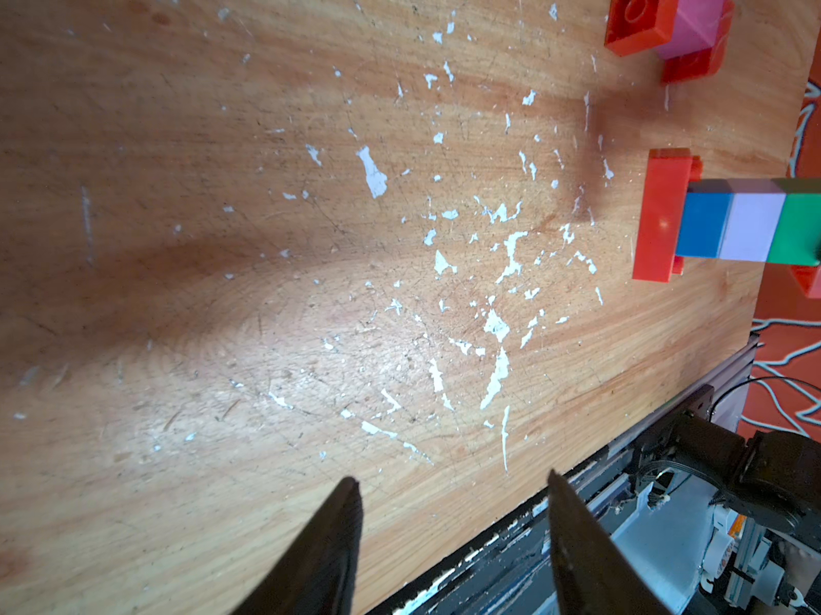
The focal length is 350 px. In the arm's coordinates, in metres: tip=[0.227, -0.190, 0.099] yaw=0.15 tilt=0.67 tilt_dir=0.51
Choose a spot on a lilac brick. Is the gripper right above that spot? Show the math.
Lilac brick: at (759, 197)
Spot straight below the gripper: (341, 376)
Gap right in the picture ≈ 0.180 m
Gap up in the picture ≈ 0.076 m
Picture right, in the arm's axes = (cos(yaw), sin(yaw)) = (cos(0.15), sin(0.15)) = (0.989, 0.149)
Picture up, in the arm's axes = (-sin(yaw), cos(yaw)) = (-0.149, 0.989)
Move = gap right × picture right + gap up × picture up = 0.180 × (0.989, 0.149) + 0.076 × (-0.149, 0.989) = (0.167, 0.102) m
Target = tip + move = (0.227, -0.190) + (0.167, 0.102) = (0.394, -0.088) m
Distance to move = √(0.167² + 0.102²) = 0.196 m
Lined up (within 0.02 m)? 0.196 ≥ 0.02, so no
